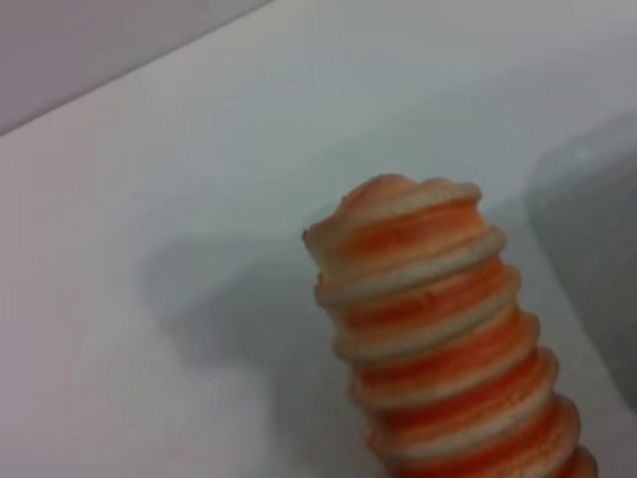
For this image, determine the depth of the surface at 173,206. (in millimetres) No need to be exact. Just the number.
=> 268
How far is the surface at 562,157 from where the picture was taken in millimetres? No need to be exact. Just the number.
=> 269
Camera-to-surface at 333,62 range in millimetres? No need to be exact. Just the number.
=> 295
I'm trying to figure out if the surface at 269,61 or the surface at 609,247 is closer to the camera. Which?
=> surface at 609,247
